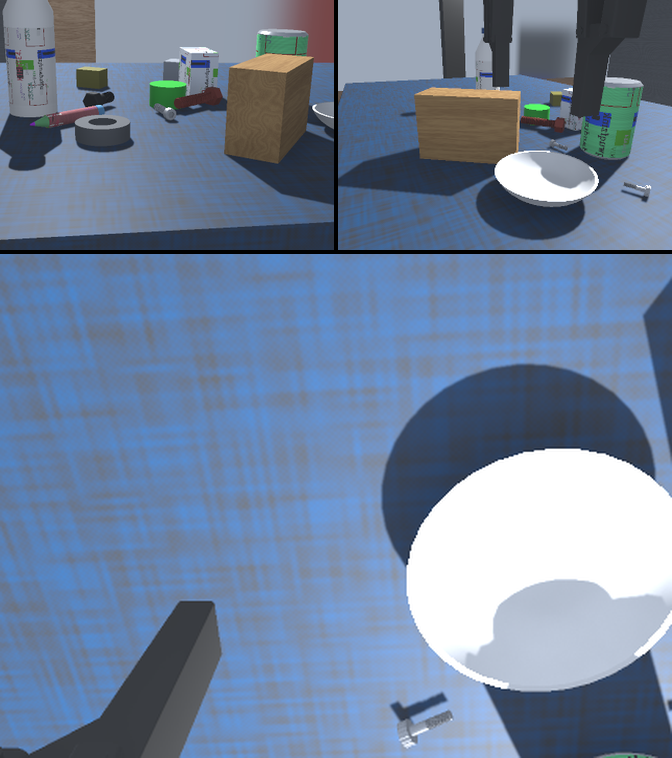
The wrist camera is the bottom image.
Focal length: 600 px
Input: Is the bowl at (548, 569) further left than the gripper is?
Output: No
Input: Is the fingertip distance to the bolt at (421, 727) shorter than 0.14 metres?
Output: No
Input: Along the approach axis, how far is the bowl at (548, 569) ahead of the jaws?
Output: 11.3 centimetres
